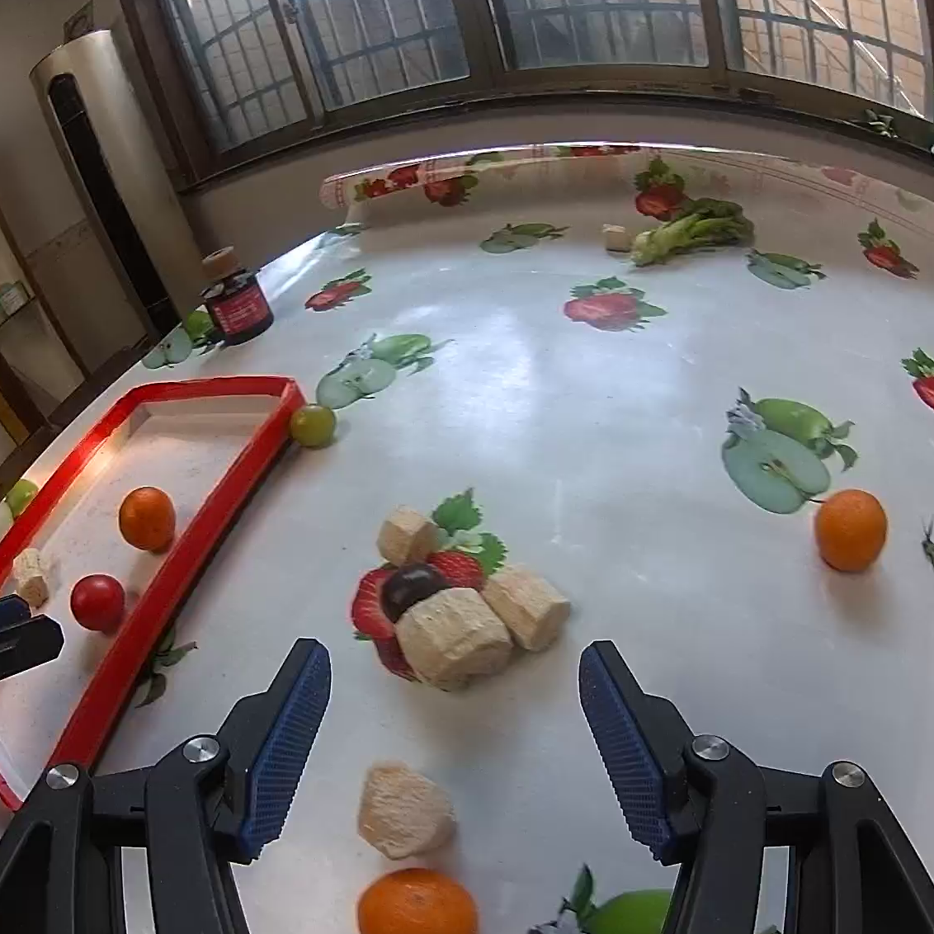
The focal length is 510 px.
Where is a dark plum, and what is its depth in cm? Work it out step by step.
Position in the image: (414, 590)
Edge pixels: (381, 604), (436, 569)
Size in pixels = √((436 - 381)² + (604 - 569)²) = 65 px
Real size ≈ 2.5 cm
Distance from the camera = focal length · real size / size in pixels = 510 · 2.5 / 65 = 19.6 cm
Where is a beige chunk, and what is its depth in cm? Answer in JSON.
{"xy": [406, 808], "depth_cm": 13.0}
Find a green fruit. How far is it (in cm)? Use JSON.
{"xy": [313, 426], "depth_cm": 28.7}
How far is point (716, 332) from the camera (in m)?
0.29
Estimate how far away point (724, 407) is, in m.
0.25
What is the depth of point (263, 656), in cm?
20.8
